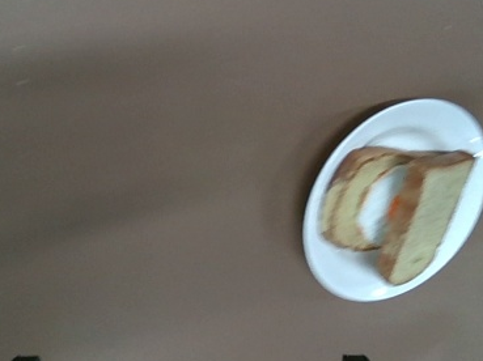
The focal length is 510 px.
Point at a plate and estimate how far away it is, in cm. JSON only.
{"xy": [450, 123], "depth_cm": 50.8}
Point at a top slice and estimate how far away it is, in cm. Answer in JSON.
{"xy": [427, 215], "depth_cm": 48.1}
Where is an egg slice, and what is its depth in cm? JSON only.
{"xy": [352, 196], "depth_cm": 48.2}
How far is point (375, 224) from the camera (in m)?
0.506
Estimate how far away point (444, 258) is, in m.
0.564
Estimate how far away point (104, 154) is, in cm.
41.6
